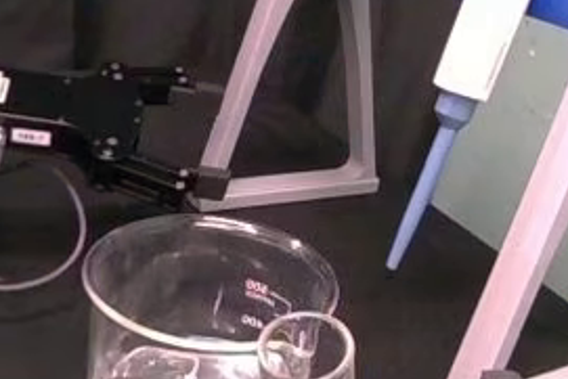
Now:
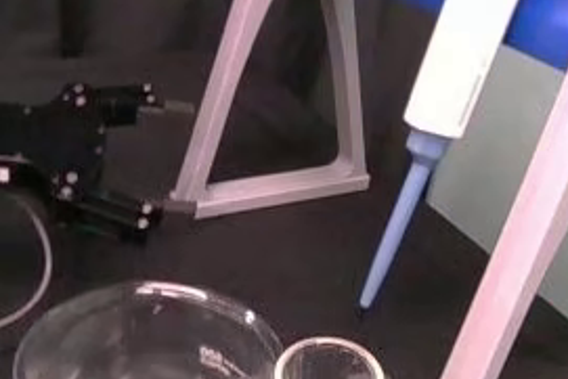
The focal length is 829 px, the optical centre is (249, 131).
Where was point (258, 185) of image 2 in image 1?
[274, 182]
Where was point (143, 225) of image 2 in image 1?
[180, 186]
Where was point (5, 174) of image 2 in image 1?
[47, 138]
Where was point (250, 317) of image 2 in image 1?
[297, 245]
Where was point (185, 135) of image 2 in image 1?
[203, 133]
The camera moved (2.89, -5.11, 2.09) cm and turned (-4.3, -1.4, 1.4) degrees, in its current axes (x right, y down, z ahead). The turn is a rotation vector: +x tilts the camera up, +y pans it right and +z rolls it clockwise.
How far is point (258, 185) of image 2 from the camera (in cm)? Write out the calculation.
In image 1: (274, 182)
Lens distortion: small
Corrected for the turn = (274, 182) rotated by (4.3, 1.4, -1.4) degrees = (295, 119)
Disparity in y = 119 - 185 = -66 px
Pixels from centre = 119 - 131 = -12 px
Depth = (focal length * move down - pixels from centre * move ahead) / disparity = (829 * (-5.11) - (-12) * 2.09) / (-66) = (-4236.19 - (-25.08)) / (-66) = -4211.11 / (-66) = 63.8 cm
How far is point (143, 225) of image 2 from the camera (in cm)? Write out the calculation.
In image 1: (180, 186)
Lens distortion: small
Corrected for the turn = (180, 186) rotated by (4.3, 1.4, -1.4) degrees = (201, 125)
Disparity in y = 125 - 225 = -100 px
Pixels from centre = 125 - 131 = -6 px
Depth = (focal length * move down - pixels from centre * move ahead) / disparity = (829 * (-5.11) - (-6) * 2.09) / (-100) = (-4236.19 - (-12.54)) / (-100) = -4223.65 / (-100) = 42.2 cm
